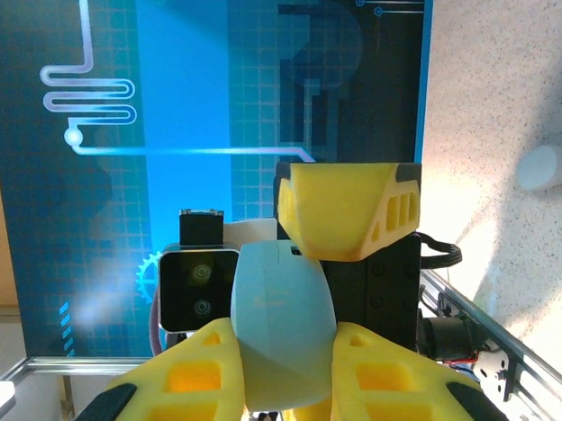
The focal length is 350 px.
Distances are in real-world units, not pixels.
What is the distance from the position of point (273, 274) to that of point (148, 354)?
3.036 ft

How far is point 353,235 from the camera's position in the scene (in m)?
0.083

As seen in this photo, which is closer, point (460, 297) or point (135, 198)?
point (460, 297)

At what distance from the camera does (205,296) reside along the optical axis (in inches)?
6.89

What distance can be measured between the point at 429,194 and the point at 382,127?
192 mm

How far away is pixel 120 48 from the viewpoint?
2.461ft

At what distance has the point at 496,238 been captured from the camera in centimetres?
46.5

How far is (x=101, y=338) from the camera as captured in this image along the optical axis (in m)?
0.877

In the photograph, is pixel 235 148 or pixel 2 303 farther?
pixel 2 303

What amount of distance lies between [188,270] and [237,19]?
71.4cm

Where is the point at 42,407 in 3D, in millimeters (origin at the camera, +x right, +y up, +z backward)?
(-1362, -1126, -2003)

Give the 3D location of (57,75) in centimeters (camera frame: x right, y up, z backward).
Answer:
(-48.2, 29.2, -75.9)

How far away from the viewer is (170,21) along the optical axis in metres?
0.741

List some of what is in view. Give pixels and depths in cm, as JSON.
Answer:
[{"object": "case", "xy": [282, 327], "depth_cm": 8.0}]

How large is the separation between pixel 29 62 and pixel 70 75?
8.8 cm

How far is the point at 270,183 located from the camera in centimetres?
80.2

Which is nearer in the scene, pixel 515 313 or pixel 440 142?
pixel 515 313

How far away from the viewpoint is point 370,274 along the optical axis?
16.5 centimetres
